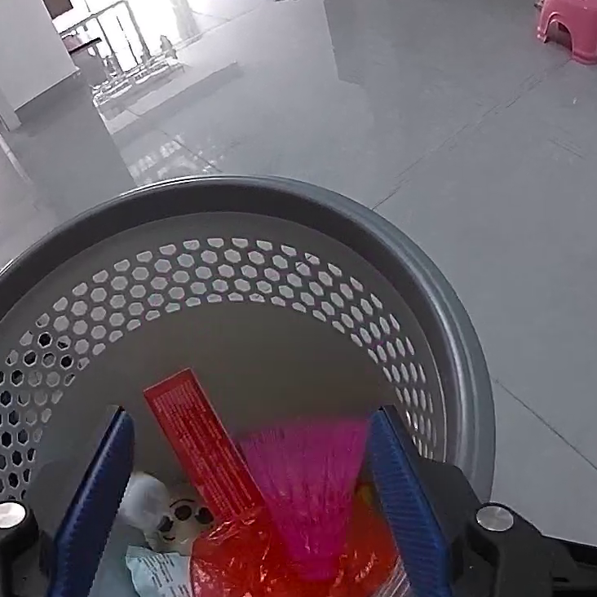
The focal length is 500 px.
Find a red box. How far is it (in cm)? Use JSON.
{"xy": [198, 449], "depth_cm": 31.5}
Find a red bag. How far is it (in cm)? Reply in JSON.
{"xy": [274, 594], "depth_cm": 19.5}
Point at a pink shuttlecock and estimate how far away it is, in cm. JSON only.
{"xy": [312, 479], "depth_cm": 23.6}
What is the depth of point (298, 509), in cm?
22.6
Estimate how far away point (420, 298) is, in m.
0.19
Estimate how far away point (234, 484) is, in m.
0.31
